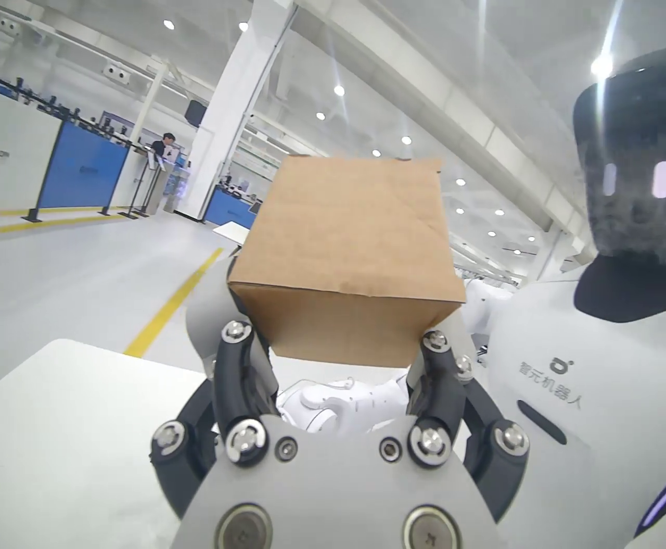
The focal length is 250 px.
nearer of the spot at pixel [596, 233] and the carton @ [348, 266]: carton @ [348, 266]
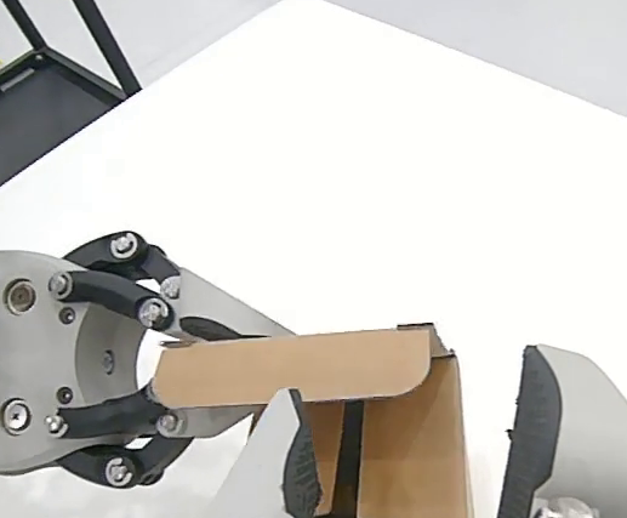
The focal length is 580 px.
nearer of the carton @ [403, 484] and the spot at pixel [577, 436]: spot at pixel [577, 436]
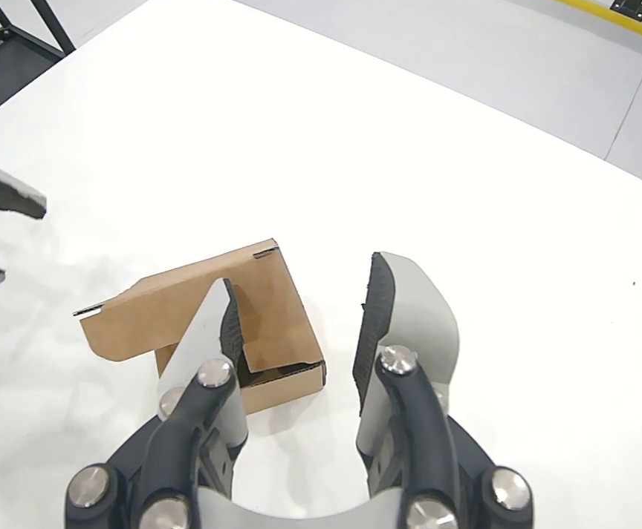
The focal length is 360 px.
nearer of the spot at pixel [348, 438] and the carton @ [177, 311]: carton @ [177, 311]
